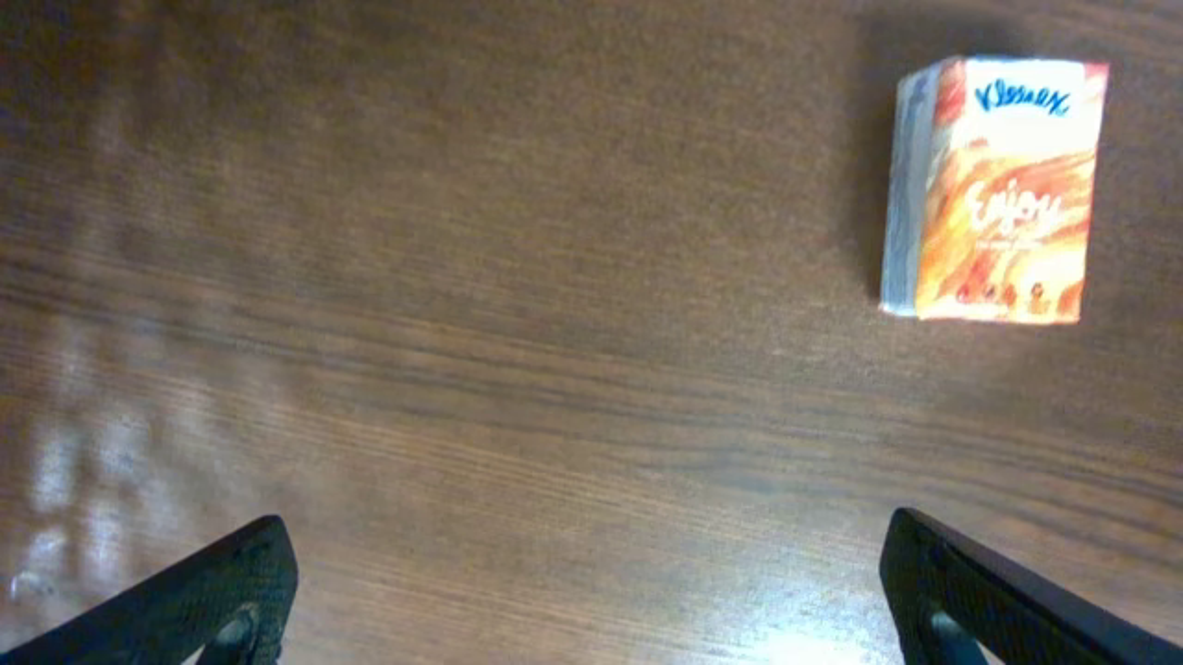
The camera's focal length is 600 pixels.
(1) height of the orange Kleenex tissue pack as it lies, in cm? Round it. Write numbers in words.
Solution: Three centimetres
